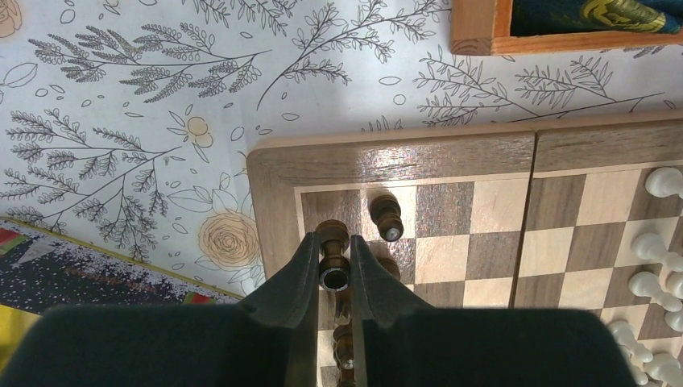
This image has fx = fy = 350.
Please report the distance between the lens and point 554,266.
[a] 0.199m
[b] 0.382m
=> [a] 0.199m
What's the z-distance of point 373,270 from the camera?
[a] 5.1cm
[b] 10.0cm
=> [b] 10.0cm
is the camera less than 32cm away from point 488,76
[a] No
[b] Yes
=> [b] Yes
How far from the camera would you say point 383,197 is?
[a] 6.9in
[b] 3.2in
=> [a] 6.9in
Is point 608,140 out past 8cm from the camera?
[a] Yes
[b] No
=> [a] Yes
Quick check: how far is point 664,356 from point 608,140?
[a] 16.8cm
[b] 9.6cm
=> [a] 16.8cm
